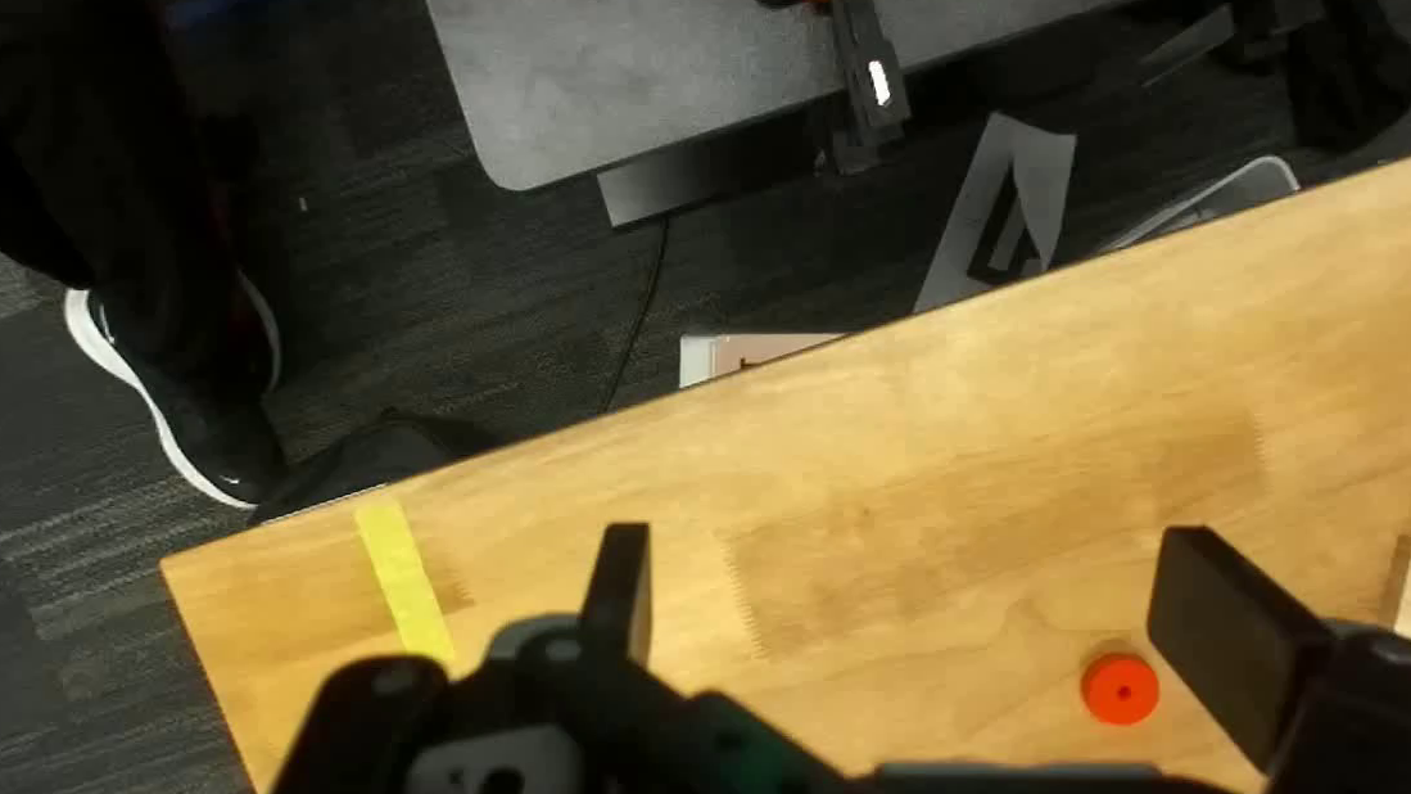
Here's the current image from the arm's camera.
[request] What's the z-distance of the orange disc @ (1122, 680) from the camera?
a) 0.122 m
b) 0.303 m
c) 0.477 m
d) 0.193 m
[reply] c)
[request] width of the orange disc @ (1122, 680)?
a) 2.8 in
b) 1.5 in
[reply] b)
